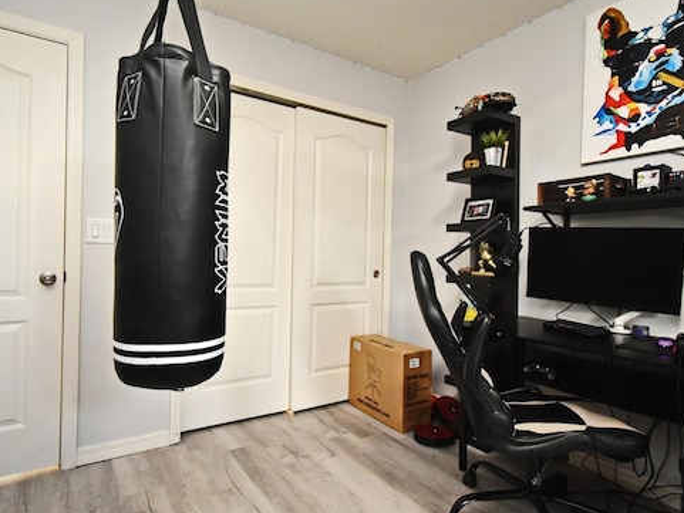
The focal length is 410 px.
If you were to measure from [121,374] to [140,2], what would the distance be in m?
2.08

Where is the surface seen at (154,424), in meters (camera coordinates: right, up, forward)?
(-1.06, -0.94, 2.23)

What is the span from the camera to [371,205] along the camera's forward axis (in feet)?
10.5

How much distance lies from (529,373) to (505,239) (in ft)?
2.78

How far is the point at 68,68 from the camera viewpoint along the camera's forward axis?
199 centimetres

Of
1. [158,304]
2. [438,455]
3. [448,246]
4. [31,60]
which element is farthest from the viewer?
[448,246]

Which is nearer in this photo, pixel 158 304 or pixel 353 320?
pixel 158 304

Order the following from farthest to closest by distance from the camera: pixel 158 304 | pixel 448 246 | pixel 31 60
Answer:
pixel 448 246 → pixel 31 60 → pixel 158 304

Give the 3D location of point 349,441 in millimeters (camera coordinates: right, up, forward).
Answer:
(39, -1106, 2413)

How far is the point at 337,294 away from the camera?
302 centimetres

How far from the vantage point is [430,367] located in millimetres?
2704

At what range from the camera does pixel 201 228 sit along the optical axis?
1.11 m

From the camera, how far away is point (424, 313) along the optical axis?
145 cm

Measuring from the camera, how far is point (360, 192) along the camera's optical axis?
3.12 metres

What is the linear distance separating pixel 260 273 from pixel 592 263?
74.5 inches

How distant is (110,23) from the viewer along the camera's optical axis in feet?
6.93

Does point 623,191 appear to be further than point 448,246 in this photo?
No

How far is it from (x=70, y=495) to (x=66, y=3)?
235cm

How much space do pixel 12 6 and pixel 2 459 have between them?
2.13m

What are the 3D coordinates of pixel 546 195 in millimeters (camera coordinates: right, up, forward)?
(1074, 321, 2178)

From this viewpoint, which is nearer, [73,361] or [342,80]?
[73,361]

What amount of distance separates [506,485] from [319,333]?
4.84ft

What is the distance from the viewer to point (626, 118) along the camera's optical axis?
209 cm
